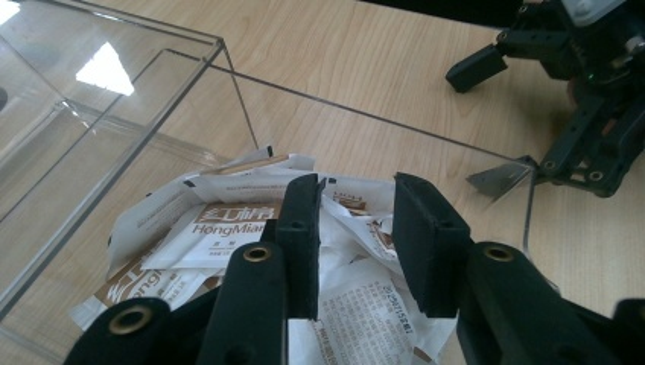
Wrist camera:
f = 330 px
Query: Please tell me the depth of pixel (420, 70) as seen from the camera. Report lengths in centimeters.
Result: 28.1
Query: Is pixel (270, 81) nearer the camera than pixel (160, 40), or is it the reverse?
Result: pixel (160, 40)
Query: Distance from camera to pixel (189, 254): does it exceed 10 cm?
Result: yep
Query: Where along the depth axis is pixel (484, 60), counting from the camera, in centimeters?
Result: 24.1
Query: Which is closer: pixel (409, 336), pixel (530, 95)?
Result: pixel (409, 336)
